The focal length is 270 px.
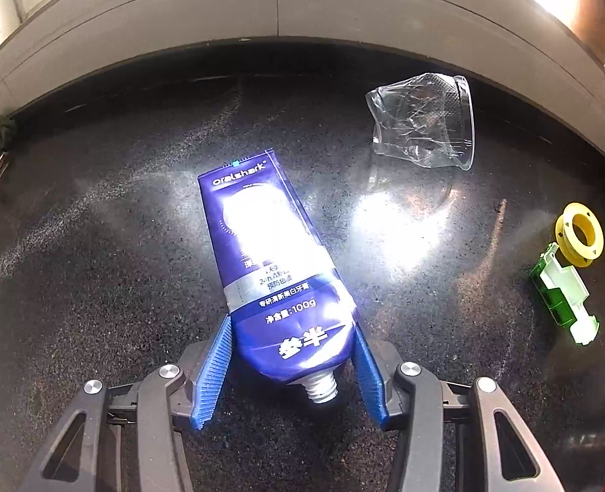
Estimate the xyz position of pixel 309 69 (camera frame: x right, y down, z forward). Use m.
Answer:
(0.009, -0.178, 0.228)

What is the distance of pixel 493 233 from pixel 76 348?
286 millimetres

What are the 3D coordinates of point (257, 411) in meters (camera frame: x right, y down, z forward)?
(-0.020, 0.077, 0.106)

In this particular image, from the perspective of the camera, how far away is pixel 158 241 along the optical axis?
143mm

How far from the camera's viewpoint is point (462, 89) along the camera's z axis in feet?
0.42

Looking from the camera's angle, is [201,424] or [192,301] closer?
[201,424]

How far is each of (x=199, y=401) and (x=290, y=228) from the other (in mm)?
86

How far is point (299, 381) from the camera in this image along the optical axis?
0.10 meters

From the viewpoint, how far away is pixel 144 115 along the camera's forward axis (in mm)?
204

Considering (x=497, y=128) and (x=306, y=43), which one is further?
(x=497, y=128)

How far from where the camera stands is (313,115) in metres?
0.20

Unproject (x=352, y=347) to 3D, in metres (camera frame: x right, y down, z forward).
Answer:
(0.020, 0.040, 0.100)

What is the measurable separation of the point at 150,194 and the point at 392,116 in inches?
6.55

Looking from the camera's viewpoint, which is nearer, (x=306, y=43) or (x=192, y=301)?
(x=192, y=301)

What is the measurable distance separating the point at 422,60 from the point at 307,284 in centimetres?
25.5

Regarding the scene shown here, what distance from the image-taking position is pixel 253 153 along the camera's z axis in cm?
17.8

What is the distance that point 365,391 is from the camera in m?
0.09

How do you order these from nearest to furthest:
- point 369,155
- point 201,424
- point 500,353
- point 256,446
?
point 201,424, point 256,446, point 500,353, point 369,155

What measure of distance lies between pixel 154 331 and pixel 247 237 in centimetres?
7.0

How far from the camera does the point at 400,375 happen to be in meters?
0.07

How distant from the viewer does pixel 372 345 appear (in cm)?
9.0

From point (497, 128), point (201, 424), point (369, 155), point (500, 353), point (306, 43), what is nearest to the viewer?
point (201, 424)

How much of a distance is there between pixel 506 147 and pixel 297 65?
23.5 centimetres
